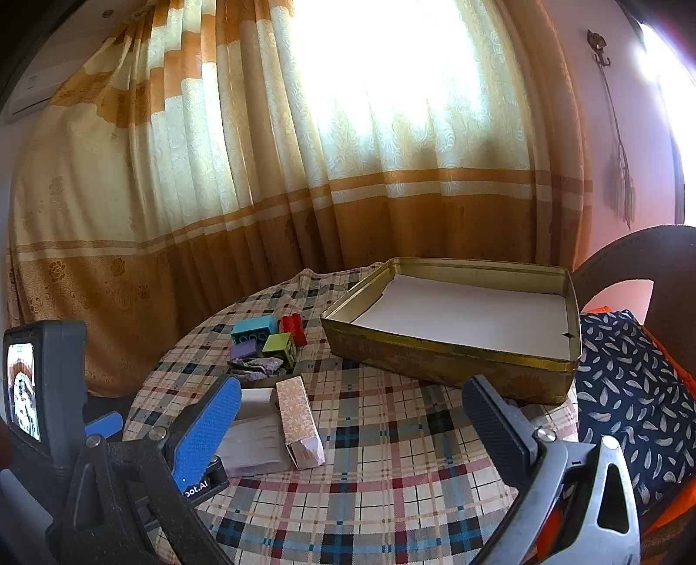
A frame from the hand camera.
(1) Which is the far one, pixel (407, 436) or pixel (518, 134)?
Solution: Pixel (518, 134)
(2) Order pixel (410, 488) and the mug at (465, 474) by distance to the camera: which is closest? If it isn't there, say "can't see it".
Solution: can't see it
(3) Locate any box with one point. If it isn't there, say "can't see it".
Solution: (457, 361)
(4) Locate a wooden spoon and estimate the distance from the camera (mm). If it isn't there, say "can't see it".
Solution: can't see it
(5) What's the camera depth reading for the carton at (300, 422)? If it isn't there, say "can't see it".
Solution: 193 mm
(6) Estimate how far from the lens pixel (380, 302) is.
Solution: 414 mm
